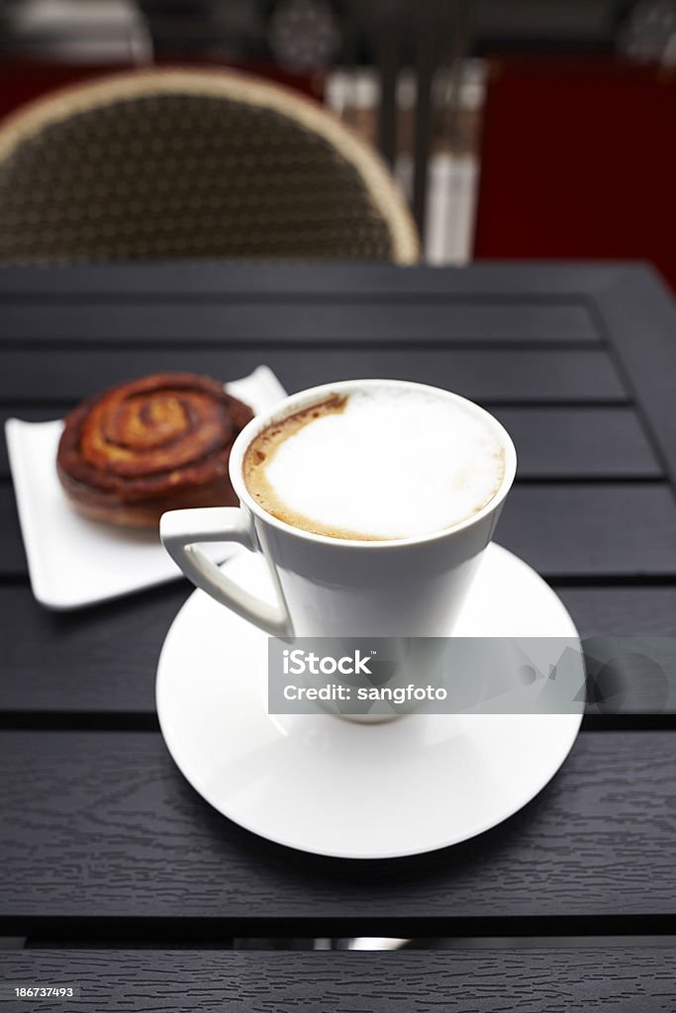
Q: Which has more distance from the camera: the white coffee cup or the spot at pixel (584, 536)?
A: Farther: the spot at pixel (584, 536)
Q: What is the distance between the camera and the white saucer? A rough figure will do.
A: Its depth is about 0.47 m.
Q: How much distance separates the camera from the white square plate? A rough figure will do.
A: It's roughly 0.58 m from the lens.
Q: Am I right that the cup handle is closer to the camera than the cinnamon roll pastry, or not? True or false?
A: True.
